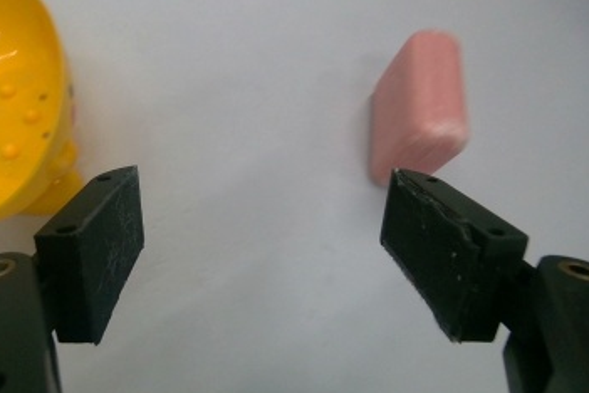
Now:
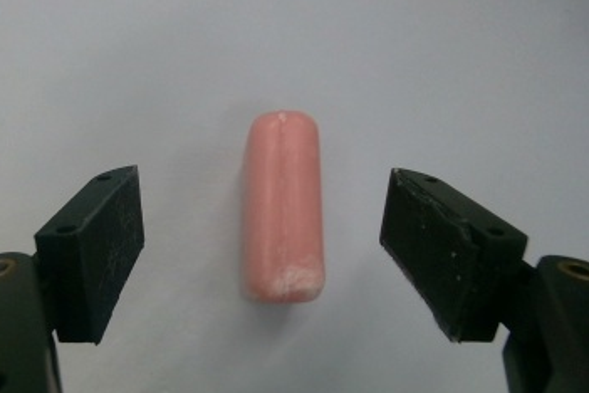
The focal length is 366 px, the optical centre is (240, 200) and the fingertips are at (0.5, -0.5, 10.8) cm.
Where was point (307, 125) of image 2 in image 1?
[452, 39]
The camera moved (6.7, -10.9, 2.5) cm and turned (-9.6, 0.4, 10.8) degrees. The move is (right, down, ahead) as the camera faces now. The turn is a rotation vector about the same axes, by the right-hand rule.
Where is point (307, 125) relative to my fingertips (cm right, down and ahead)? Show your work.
In image 1: (452, 39)
Lens distortion: small
Without the rotation = (452, 39) rotated by (9.6, -0.4, -10.8) degrees = (427, -82)
Shift in y = -82 - 125 = -207 px
Pixels from centre = -82 - 200 = -282 px
Depth = (focal length * move down - pixels from centre * move ahead) / shift = (366 * (-10.9) - (-282) * 2.5) / (-207) = (-3989.4 - (-705)) / (-207) = -3284.4 / (-207) = 15.9 cm
Right of the camera = (x - centre x) * depth / focal length = (307 - 240) * 15.9 / 366 = 2.9 cm
Down from the camera = (y - centre y) * depth / focal length = (125 - 200) * 15.9 / 366 = -3.3 cm
Offset = (right, down, depth) - fingertips = (2.9, -3.3, 15.9) - (0.5, -0.5, 10.8) = (2.4, -2.8, 5.1) cm
If I closed now, would that point be between the fingertips? no
